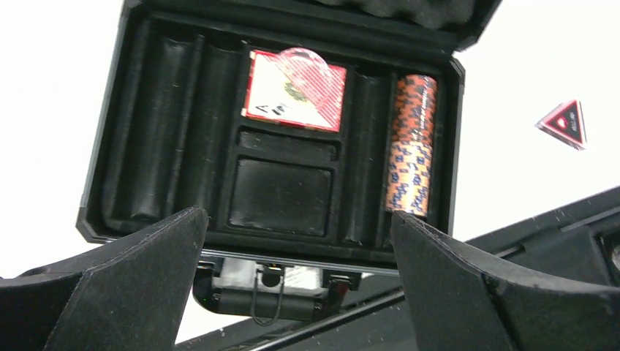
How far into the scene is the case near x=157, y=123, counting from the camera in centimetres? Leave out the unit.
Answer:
29.9
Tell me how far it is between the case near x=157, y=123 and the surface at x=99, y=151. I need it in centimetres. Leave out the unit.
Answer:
6.0
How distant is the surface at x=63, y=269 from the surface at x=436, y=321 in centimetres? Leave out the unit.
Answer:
10.2
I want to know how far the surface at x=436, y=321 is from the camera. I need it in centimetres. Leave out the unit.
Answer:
9.5
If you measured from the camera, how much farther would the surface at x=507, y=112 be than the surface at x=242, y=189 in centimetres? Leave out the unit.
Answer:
6.4
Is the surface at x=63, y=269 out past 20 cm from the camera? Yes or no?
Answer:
no
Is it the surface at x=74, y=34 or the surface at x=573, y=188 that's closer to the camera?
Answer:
surface at x=74, y=34
